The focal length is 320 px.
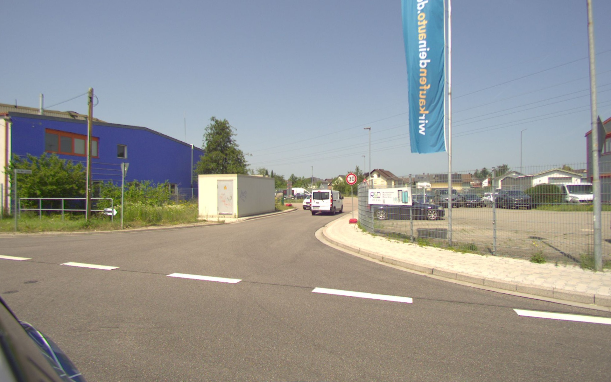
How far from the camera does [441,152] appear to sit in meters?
9.07

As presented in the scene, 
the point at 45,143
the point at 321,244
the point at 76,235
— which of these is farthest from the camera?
the point at 45,143

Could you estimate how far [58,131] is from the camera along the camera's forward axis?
22580mm

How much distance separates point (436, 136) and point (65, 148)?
2975 centimetres

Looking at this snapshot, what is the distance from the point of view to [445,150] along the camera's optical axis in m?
9.02

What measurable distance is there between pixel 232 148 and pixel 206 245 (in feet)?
86.1

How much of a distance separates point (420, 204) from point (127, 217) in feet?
48.7

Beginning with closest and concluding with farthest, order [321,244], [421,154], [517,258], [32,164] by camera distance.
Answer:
[517,258] < [421,154] < [321,244] < [32,164]

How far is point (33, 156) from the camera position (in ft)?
69.3

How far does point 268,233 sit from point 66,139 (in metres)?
18.7

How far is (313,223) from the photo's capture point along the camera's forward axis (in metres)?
20.1

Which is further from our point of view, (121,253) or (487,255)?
(121,253)

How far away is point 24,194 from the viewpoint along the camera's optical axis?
1877cm

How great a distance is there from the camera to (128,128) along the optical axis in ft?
93.3

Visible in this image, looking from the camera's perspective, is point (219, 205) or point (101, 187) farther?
point (101, 187)

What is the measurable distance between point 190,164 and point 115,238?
24782 millimetres

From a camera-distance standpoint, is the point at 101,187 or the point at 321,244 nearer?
the point at 321,244

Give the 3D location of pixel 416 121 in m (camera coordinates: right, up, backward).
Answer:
(3.25, 1.87, -8.96)

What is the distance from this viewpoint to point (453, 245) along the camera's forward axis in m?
9.51

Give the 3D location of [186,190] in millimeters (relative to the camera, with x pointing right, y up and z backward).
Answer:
(-13000, -33, -35992)

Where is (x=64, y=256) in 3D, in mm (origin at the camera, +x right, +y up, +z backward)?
(-6391, -1744, -8603)

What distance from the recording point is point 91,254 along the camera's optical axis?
8929mm

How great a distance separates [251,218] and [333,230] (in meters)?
9.71
